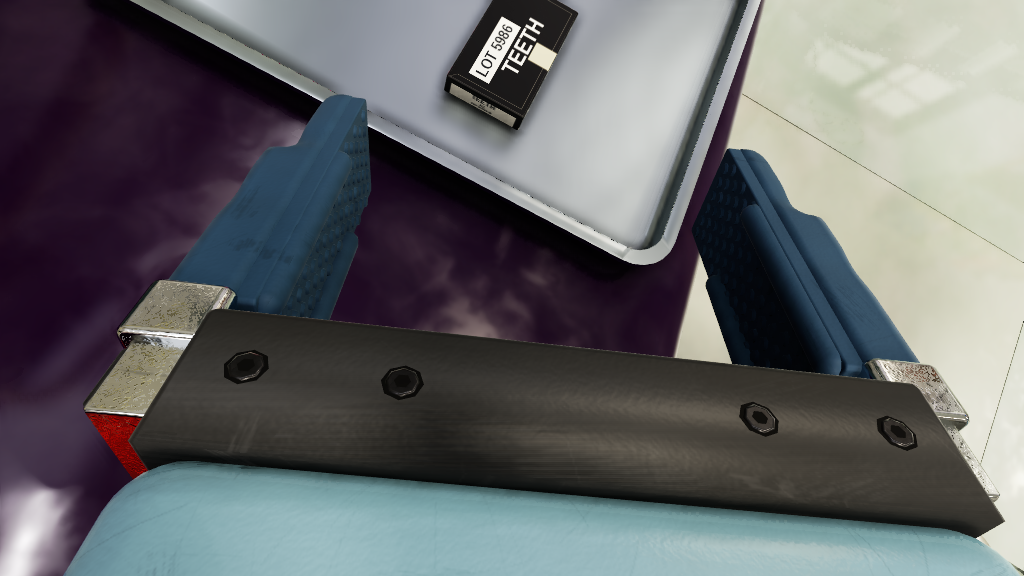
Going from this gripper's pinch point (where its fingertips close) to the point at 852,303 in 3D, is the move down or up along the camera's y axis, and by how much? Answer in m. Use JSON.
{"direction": "down", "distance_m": 0.036}

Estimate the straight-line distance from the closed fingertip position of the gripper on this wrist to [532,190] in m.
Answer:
0.17

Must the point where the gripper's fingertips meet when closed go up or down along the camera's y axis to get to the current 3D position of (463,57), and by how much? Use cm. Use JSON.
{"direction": "up", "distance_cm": 10.0}

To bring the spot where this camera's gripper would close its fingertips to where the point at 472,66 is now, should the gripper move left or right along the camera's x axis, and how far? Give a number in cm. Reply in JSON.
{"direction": "left", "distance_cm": 3.1}

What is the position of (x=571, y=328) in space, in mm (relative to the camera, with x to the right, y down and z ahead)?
(34, 23, 307)

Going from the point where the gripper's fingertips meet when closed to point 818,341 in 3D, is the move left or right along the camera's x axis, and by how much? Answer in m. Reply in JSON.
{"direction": "right", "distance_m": 0.045}

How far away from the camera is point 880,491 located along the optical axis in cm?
6.0

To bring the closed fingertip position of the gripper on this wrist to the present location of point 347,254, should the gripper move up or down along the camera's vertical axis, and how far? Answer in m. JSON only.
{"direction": "down", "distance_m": 0.025}

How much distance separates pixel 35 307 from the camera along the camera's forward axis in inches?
9.24

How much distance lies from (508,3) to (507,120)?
7.5 centimetres

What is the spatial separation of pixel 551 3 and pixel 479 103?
0.09 metres

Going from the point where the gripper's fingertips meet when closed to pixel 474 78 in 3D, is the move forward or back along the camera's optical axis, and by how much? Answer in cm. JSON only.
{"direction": "forward", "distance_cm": 15.9}

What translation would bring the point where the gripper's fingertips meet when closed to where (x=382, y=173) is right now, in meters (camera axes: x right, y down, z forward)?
(-0.081, -0.031, 0.151)

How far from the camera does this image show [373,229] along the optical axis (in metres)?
0.29

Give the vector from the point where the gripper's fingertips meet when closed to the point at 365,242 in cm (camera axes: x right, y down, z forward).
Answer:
(-8.7, 0.9, 13.8)

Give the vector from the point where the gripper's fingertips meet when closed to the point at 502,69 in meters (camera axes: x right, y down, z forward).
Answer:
(-0.014, -0.095, 0.165)

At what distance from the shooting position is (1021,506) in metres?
0.93

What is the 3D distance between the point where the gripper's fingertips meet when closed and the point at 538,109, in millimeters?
199

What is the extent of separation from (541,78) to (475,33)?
0.05m

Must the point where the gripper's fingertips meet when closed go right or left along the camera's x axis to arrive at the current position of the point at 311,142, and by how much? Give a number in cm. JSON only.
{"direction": "left", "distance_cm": 5.2}
